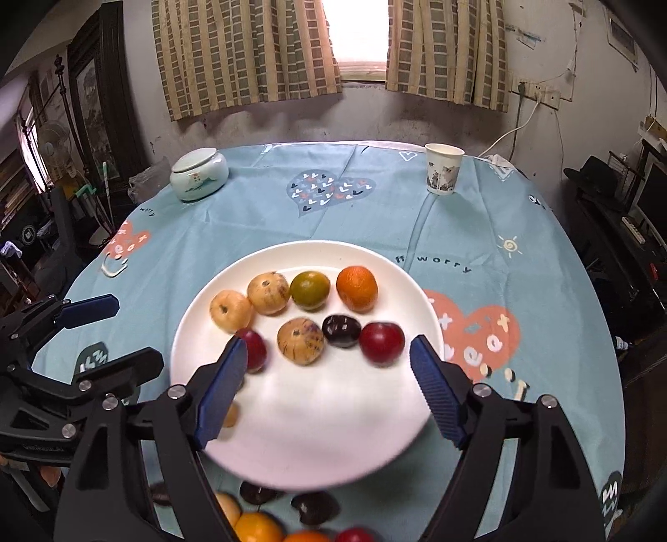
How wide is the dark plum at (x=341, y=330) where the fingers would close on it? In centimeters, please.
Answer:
My estimate is 3.4 cm.
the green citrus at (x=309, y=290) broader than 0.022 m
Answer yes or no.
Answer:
Yes.
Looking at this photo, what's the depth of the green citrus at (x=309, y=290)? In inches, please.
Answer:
It's roughly 9.8 in from the lens.
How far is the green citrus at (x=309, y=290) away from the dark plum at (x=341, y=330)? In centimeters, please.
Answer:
~5.4 cm
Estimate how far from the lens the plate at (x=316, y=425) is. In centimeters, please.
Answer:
Somewhere near 18.8 cm.
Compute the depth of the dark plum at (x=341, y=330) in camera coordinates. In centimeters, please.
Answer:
The camera is 21.7 cm from the dark plum at (x=341, y=330).
